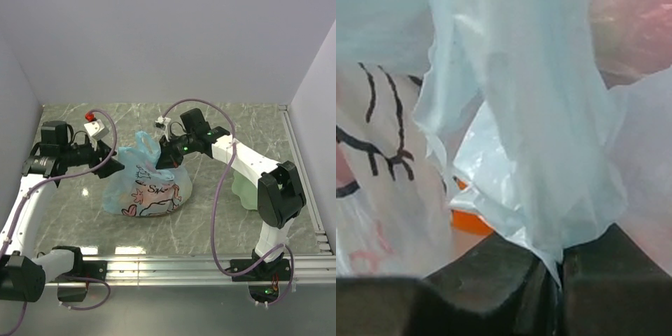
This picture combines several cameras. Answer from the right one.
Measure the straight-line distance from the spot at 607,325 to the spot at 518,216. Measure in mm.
67 mm

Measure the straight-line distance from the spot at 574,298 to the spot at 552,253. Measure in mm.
56 mm

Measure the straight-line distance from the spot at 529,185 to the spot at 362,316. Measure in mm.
63 mm

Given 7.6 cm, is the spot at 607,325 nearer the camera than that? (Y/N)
Y

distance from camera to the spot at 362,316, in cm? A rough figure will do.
4 cm

